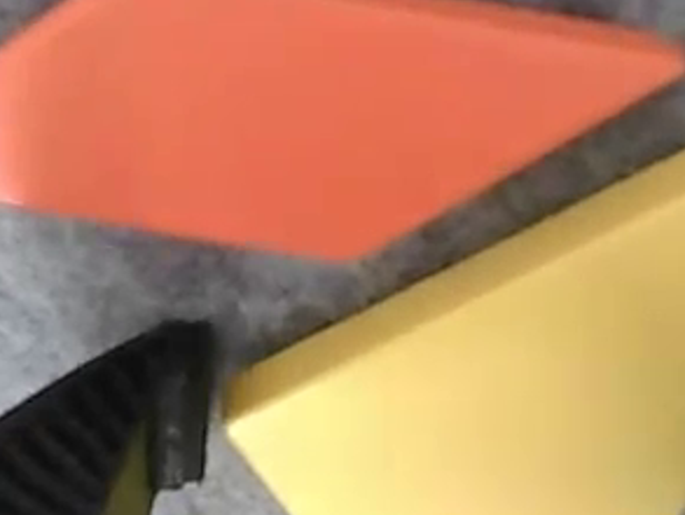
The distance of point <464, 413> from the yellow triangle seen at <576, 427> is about 0.011 m.
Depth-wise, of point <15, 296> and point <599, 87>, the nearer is point <599, 87>.
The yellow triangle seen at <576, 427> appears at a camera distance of 0.111 m.
